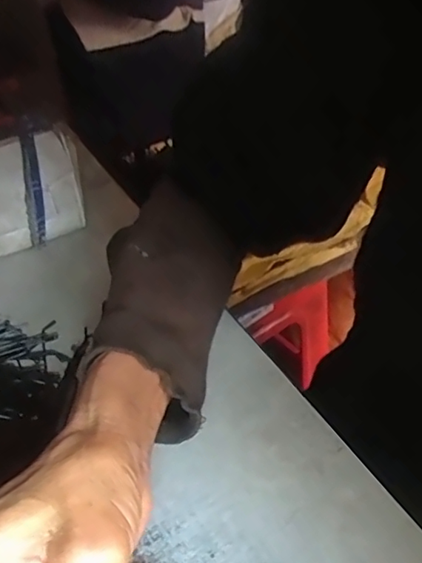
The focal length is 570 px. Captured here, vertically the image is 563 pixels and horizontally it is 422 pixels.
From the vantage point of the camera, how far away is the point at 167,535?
264mm

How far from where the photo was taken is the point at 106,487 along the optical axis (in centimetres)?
19.4

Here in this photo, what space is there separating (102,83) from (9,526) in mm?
784

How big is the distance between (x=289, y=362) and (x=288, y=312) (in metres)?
0.441

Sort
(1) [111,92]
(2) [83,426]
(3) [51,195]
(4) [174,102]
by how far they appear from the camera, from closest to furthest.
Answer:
(2) [83,426] → (3) [51,195] → (1) [111,92] → (4) [174,102]

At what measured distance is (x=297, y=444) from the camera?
0.303m

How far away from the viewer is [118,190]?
1.617 feet

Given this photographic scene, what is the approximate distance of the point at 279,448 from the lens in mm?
302

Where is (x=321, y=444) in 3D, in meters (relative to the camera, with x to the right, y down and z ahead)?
(0.061, 0.089, 0.303)

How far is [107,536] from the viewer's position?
0.589ft

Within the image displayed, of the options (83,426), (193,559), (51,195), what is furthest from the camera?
(51,195)

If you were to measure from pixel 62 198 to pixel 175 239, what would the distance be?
0.465 feet

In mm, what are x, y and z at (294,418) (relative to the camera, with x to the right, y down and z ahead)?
(47, 78, 316)

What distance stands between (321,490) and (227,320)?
123 millimetres

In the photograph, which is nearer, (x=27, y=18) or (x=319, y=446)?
(x=319, y=446)

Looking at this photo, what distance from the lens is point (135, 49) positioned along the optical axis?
0.940 m

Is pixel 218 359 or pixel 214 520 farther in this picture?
pixel 218 359

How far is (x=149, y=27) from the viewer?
95.7cm

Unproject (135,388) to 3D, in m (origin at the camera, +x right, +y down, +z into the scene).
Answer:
(-0.034, 0.048, 0.249)

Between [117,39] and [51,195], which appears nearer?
[51,195]

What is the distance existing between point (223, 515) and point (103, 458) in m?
0.099

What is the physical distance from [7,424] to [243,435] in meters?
0.137

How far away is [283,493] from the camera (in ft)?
0.919
